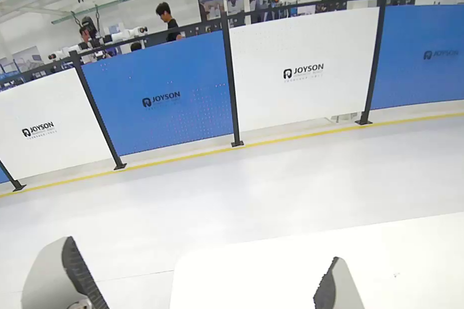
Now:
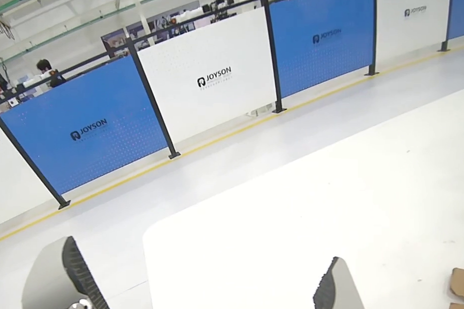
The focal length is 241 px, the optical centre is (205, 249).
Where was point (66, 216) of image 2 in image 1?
[119, 178]
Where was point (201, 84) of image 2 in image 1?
[287, 76]
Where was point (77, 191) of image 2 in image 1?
[136, 156]
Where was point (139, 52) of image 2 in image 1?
[231, 29]
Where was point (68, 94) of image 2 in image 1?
[151, 58]
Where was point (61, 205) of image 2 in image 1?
[117, 167]
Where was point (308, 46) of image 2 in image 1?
[416, 60]
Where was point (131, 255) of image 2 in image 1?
[167, 238]
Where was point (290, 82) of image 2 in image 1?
[384, 95]
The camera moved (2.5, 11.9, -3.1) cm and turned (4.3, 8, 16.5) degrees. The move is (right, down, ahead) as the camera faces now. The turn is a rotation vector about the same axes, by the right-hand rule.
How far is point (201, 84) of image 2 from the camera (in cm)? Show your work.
In image 1: (287, 76)
Lens distortion: too large to triangulate
Depth by eye ≈ 255.1 cm
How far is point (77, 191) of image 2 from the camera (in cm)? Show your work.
In image 1: (136, 156)
Lens distortion: small
Without the rotation = (136, 156) rotated by (-4.3, -8, -16.5) degrees = (78, 200)
Parallax in y = 200 - 191 = 9 px, too small to triangulate
Depth by eye ≈ 281.5 cm
